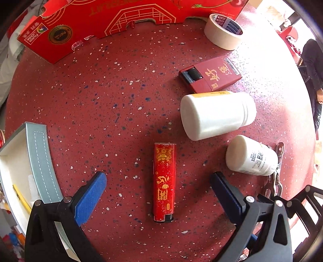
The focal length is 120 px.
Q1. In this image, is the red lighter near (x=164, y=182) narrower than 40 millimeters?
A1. Yes.

